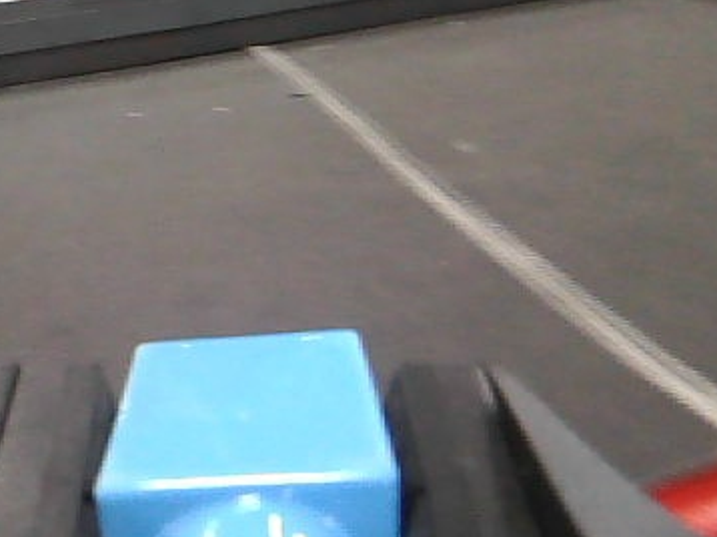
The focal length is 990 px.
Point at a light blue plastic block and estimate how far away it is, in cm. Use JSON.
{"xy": [239, 451], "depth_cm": 9.5}
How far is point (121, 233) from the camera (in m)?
0.797
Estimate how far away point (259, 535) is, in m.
0.088
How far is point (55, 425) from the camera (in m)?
0.101
